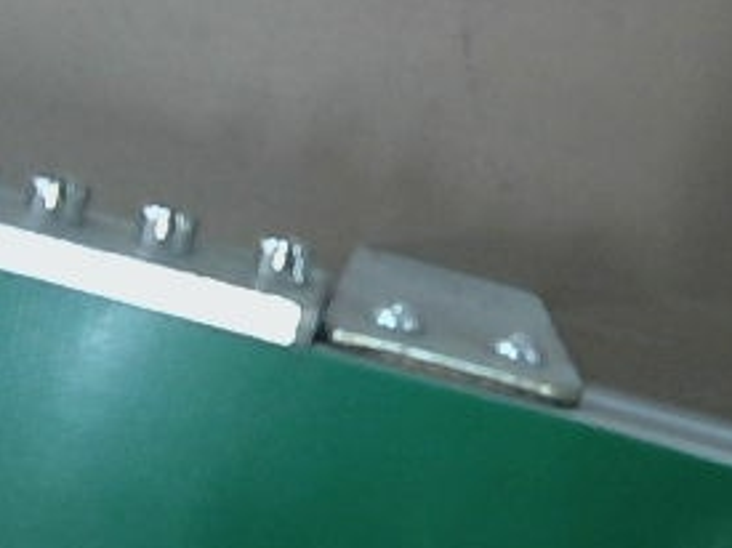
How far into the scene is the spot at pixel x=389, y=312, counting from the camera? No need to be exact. 16 cm
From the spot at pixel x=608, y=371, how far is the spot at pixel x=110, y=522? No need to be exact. 10 cm
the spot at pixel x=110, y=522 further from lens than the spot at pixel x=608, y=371 No
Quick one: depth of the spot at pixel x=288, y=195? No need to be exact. 22 cm
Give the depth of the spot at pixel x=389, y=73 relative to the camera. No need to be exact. 21 cm
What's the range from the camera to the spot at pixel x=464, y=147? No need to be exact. 21 cm
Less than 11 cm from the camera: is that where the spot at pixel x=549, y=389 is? No
